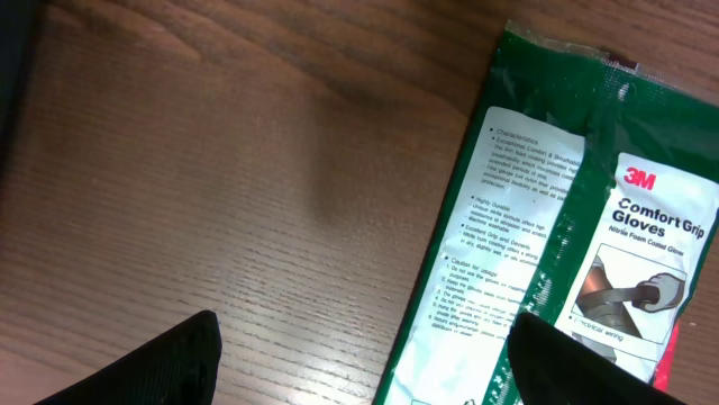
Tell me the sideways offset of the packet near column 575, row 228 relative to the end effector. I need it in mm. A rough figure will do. That's 106 millimetres to the right.
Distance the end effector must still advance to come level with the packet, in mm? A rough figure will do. The packet: 85 millimetres.
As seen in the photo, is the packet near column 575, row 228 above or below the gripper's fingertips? The packet near column 575, row 228 appears above the gripper's fingertips in the photo.
